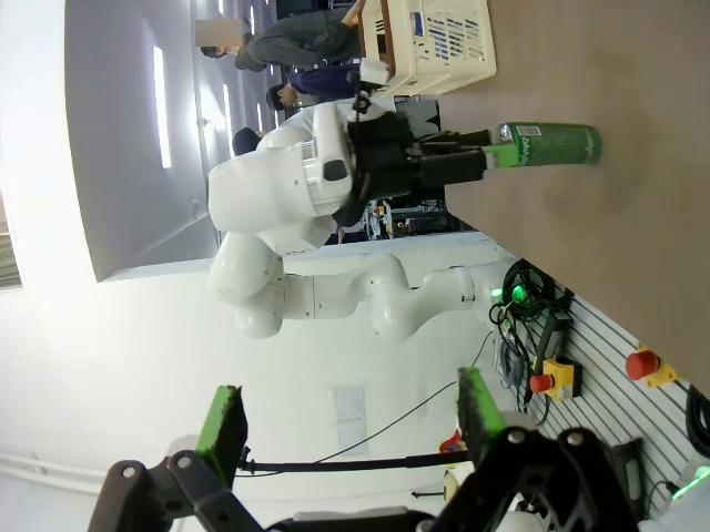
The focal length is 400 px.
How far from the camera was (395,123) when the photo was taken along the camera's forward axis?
0.400 m

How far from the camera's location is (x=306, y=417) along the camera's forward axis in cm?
220.1

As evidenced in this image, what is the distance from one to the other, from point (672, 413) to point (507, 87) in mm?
610

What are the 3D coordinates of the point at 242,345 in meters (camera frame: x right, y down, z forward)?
(-0.602, 0.381, 2.048)

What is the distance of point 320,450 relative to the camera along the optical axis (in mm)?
2281

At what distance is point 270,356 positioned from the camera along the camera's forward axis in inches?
81.76

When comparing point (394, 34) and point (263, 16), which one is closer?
point (394, 34)

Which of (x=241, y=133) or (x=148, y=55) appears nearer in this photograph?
(x=241, y=133)

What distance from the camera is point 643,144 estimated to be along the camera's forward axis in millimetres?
331

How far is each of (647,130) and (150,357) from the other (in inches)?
93.01

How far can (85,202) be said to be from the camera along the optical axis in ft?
6.125

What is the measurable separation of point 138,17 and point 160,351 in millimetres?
2548

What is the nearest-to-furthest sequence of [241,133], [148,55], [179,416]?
[241,133]
[179,416]
[148,55]

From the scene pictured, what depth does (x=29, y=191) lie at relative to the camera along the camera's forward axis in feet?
5.663

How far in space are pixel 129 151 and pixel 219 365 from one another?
1.610 meters

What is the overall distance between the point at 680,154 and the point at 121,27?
3162mm

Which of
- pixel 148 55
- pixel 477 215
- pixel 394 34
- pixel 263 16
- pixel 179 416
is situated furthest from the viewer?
pixel 263 16

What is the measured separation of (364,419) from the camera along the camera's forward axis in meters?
2.224

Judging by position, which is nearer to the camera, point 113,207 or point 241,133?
point 241,133

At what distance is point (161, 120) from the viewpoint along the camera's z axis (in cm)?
288.6

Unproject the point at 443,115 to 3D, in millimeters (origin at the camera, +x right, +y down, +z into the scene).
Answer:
(241, -433, 1015)

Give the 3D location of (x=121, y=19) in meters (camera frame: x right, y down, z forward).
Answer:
(-1.680, -1.831, 2.100)

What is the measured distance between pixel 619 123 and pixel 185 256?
11.431 feet
